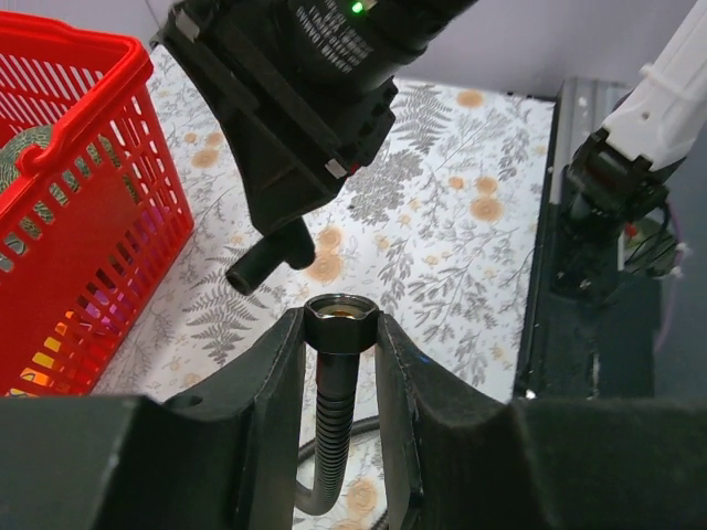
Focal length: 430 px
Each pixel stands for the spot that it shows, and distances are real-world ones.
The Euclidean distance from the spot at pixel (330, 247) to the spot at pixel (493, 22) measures 16.6in.
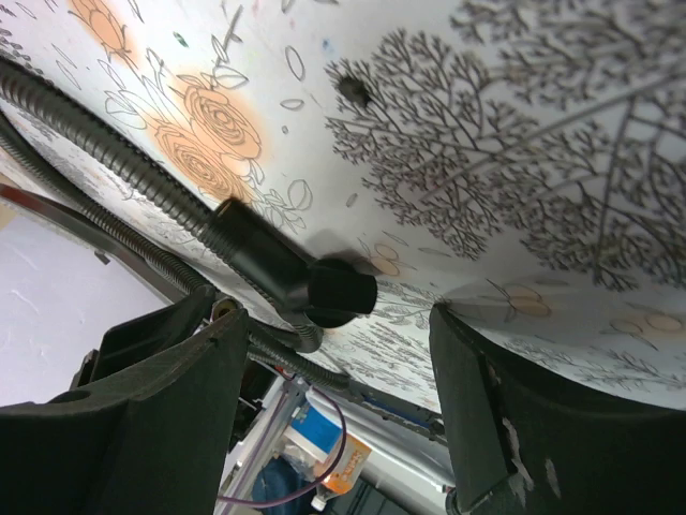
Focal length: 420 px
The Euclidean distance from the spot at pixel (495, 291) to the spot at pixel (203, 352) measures 3.1in.
